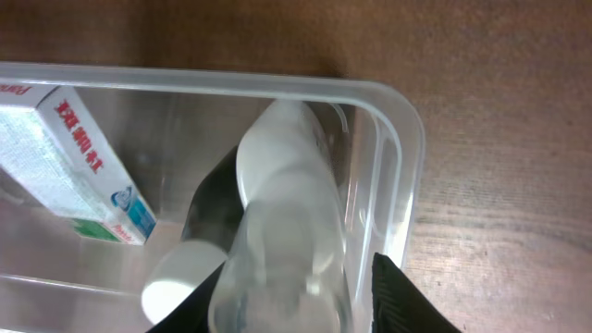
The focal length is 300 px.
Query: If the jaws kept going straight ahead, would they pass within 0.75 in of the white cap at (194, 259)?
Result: no
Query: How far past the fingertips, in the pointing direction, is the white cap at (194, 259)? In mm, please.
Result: 13 mm from the fingertips.
